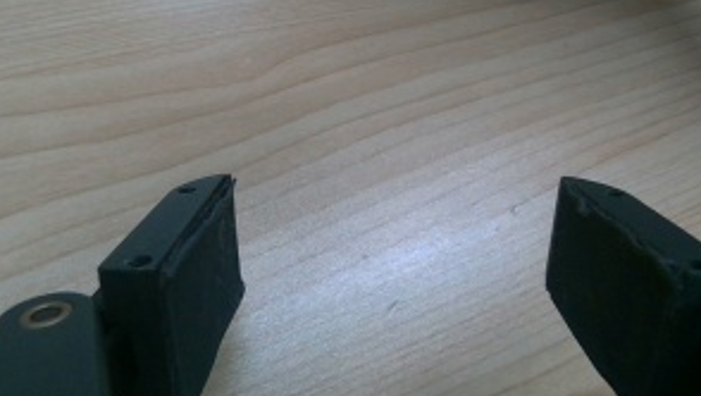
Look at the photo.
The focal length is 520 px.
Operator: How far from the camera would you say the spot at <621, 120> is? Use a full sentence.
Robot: The distance between the lens and the spot at <621, 120> is 18.2 cm.
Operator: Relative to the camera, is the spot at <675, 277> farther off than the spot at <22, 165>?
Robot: nope
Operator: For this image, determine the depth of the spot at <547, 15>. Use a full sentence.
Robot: The spot at <547, 15> has a depth from the camera of 20.6 cm.
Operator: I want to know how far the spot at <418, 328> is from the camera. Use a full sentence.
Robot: The range from the camera to the spot at <418, 328> is 12.8 cm.
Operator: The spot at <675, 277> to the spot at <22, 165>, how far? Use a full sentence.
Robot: The spot at <22, 165> lies at a distance from the spot at <675, 277> of about 14.1 cm.
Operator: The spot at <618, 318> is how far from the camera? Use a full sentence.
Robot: In this image, the depth of the spot at <618, 318> is roughly 7.9 cm.
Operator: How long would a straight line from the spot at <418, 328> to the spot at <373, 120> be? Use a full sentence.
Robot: distance from the spot at <418, 328> to the spot at <373, 120> is roughly 6.5 cm
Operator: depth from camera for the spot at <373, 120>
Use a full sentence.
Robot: The picture puts the spot at <373, 120> at a depth of 16.0 cm.
